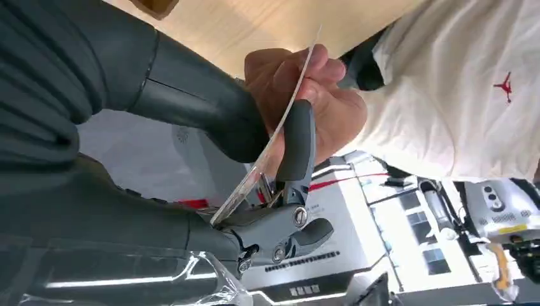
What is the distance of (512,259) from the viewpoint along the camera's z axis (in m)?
1.440

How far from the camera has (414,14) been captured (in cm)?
51.5

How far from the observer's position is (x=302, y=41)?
0.483 meters
